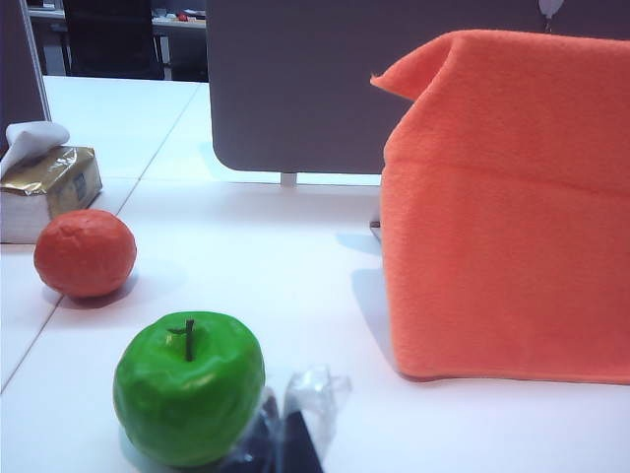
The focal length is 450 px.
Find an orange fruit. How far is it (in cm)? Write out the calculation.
Position in the image: (85, 252)
Edge pixels: (85, 209), (85, 298)
Apparent size = 298 - 209 = 89 px
Physical size ≈ 7.0 cm
Distance = focal length · physical size / apparent size = 450 · 7.0 / 89 = 35.4 cm
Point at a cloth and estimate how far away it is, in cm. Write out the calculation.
Position in the image: (512, 227)
Edge pixels: (500, 31), (500, 377)
Apparent size = 377 - 31 = 346 px
Physical size ≈ 24.2 cm
Distance = focal length · physical size / apparent size = 450 · 24.2 / 346 = 31.5 cm
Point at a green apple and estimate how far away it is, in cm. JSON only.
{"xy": [188, 389], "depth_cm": 21.6}
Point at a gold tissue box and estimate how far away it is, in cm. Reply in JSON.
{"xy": [49, 181], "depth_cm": 43.9}
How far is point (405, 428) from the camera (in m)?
0.28
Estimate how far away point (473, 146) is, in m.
0.31
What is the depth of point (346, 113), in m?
0.58
